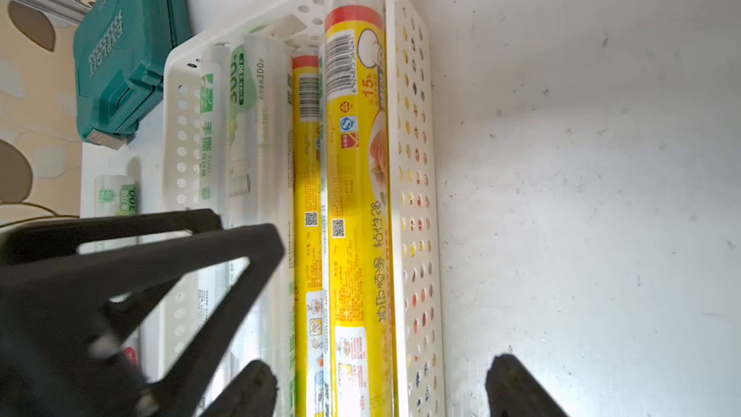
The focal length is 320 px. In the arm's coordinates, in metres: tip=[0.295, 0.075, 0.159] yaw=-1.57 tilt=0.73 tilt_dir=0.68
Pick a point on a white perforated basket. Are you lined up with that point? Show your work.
White perforated basket: pixel (297, 9)
Spot straight below the gripper: (478, 292)
Gap right in the image ≈ -0.116 m
Gap up in the image ≈ 0.198 m
Image right, in the arm's axes = (cos(yaw), sin(yaw)) = (cos(-1.57), sin(-1.57)) = (0.001, -1.000)
Image up, in the arm's axes = (-sin(yaw), cos(yaw)) = (1.000, 0.001)
Move = gap right × image right + gap up × image up = -0.116 × (0.001, -1.000) + 0.198 × (1.000, 0.001) = (0.198, 0.116) m
Target = tip + move = (0.295, 0.075) + (0.198, 0.116) = (0.493, 0.191) m
Distance to move = √(0.198² + 0.116²) = 0.229 m
Lined up (within 0.02 m)? 0.229 ≥ 0.02, so no
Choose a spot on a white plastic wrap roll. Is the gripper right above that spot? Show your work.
White plastic wrap roll: pixel (259, 177)
Spot straight below the gripper: (478, 292)
Gap right in the image ≈ -0.147 m
Gap up in the image ≈ 0.078 m
Image right, in the arm's axes = (cos(yaw), sin(yaw)) = (cos(-1.57), sin(-1.57)) = (0.001, -1.000)
Image up, in the arm's axes = (-sin(yaw), cos(yaw)) = (1.000, 0.001)
Move = gap right × image right + gap up × image up = -0.147 × (0.001, -1.000) + 0.078 × (1.000, 0.001) = (0.078, 0.147) m
Target = tip + move = (0.295, 0.075) + (0.078, 0.147) = (0.373, 0.222) m
Distance to move = √(0.078² + 0.147²) = 0.166 m
Lined up (within 0.02 m)? 0.166 ≥ 0.02, so no
